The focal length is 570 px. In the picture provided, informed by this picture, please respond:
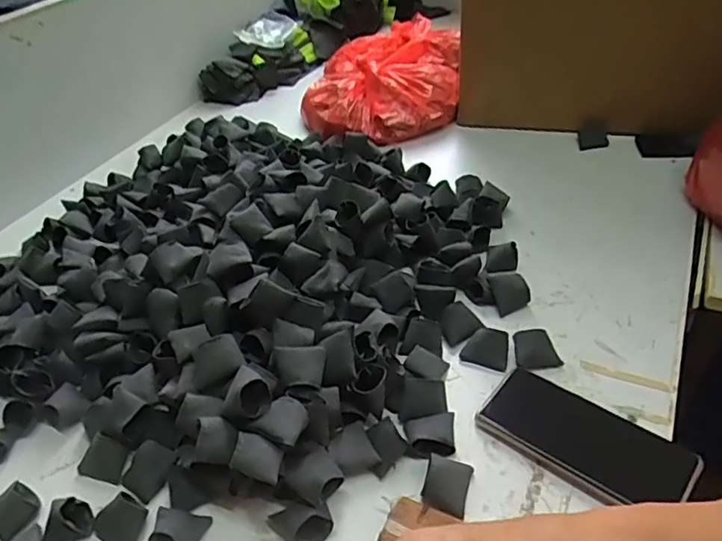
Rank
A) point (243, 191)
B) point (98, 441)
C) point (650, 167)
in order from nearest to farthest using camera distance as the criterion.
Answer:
1. point (98, 441)
2. point (243, 191)
3. point (650, 167)

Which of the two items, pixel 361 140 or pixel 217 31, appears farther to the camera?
pixel 217 31

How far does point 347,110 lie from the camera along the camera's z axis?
904 millimetres

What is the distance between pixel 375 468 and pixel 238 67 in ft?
2.864

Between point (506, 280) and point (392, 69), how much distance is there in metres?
0.486

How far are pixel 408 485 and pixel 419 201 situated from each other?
35.6 cm

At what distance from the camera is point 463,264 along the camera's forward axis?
1.977 ft

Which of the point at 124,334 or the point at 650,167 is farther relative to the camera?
the point at 650,167

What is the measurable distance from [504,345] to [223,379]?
263mm

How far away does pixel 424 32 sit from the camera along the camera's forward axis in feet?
3.533

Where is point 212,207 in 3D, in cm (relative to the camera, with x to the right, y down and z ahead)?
(-17.2, -7.3, 65.4)

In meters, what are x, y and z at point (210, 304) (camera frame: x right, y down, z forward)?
(-0.143, 0.032, 0.536)

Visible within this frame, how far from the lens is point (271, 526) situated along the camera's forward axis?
439 mm

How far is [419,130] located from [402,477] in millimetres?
585

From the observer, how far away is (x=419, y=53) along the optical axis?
3.221 feet

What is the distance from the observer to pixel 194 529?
17.04 inches

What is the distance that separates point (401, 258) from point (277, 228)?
146 mm

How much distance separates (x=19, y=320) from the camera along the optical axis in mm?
600

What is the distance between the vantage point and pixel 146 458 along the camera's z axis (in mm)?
481

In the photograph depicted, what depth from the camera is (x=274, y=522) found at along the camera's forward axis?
440 mm

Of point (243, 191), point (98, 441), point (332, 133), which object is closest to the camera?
point (98, 441)

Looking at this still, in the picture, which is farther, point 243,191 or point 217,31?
point 217,31

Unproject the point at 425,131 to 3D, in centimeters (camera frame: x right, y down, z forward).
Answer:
(10.3, -22.2, 90.7)
